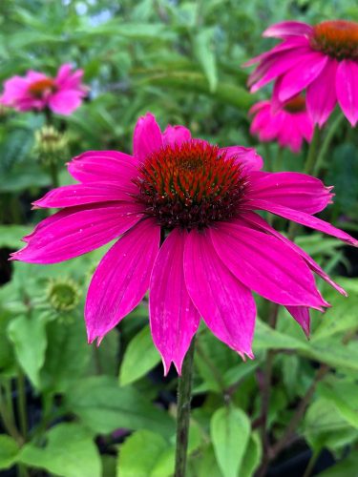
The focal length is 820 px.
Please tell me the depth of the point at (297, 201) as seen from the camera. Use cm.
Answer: 27.6 cm
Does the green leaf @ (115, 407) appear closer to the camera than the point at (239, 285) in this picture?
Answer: nope
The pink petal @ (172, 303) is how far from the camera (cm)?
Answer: 24.7 cm
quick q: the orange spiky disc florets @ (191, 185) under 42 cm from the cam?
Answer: yep
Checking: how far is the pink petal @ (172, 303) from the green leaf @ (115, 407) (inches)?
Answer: 5.6 in
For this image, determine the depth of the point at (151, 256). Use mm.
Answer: 257 mm
